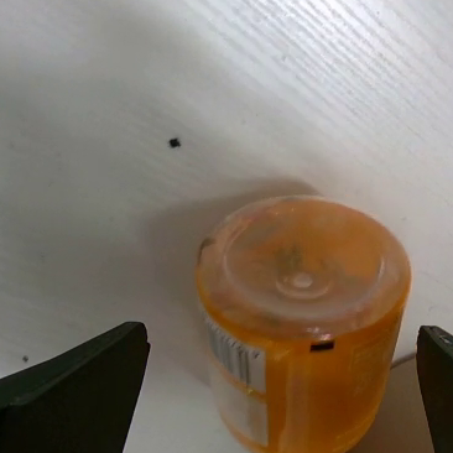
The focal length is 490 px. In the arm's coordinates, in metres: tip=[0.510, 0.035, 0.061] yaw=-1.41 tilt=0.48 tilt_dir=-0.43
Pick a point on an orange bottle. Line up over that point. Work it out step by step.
Orange bottle: at (303, 279)
Where the gripper would land: (278, 335)
Offset right in the image ≈ 0.007 m
Offset up in the image ≈ 0.021 m
Image right, in the arm's axes = (cos(yaw), sin(yaw)) = (cos(-1.41), sin(-1.41)) = (0.160, -0.987)
Image up, in the arm's axes = (-sin(yaw), cos(yaw)) = (0.987, 0.160)
Move = offset right · image right + offset up · image up = 0.007 · (0.160, -0.987) + 0.021 · (0.987, 0.160) = (0.022, -0.004) m
New position = tip + move = (0.510, 0.035) + (0.022, -0.004) = (0.532, 0.031) m
Length of the move = √(0.022² + (-0.004)²) = 0.022 m
Lined up to begin with (within 0.02 m)? 0.022 ≥ 0.02, so no
